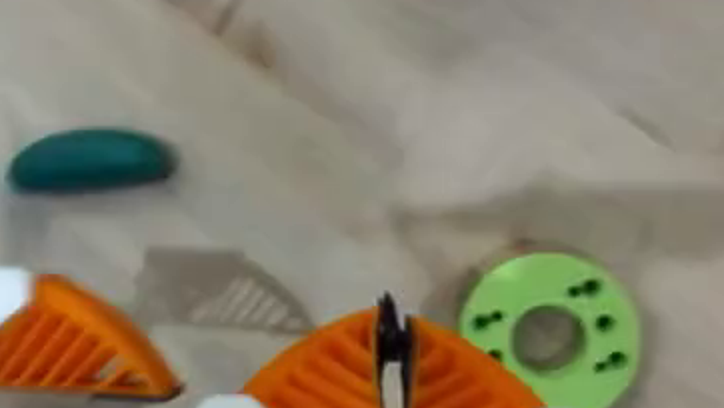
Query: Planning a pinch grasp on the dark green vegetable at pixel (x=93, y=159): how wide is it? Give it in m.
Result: 0.03 metres.
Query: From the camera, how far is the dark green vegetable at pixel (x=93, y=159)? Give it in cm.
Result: 38 centimetres.
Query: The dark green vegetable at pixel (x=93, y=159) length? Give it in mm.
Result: 85 millimetres.
